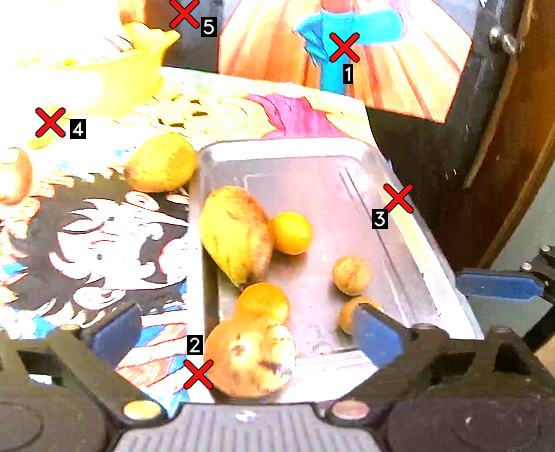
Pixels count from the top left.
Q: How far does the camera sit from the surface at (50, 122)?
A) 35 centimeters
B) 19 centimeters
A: A)
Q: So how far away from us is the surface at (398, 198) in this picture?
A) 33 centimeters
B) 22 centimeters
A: A)
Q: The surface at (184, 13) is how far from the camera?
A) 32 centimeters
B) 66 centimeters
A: B)
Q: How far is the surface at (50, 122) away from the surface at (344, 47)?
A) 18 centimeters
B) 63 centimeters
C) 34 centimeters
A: B)
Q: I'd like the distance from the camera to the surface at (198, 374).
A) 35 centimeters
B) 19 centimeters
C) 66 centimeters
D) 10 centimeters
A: B)
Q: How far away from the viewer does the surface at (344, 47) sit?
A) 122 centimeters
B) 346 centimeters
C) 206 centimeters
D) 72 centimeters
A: D)
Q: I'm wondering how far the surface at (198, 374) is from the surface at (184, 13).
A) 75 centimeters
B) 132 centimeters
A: A)
